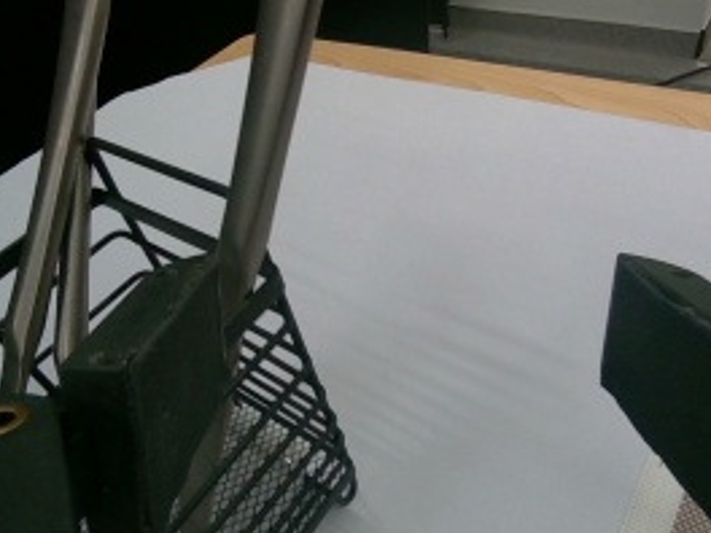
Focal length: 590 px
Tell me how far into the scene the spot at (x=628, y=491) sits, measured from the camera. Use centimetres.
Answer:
21 centimetres
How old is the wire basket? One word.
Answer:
Unknown
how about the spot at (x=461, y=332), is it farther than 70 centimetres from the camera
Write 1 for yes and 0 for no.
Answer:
0
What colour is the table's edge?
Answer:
Light wood brown
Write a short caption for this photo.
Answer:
A black wire basket holding metal utensils stands on a white-covered table.
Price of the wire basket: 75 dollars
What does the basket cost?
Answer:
75 dollars
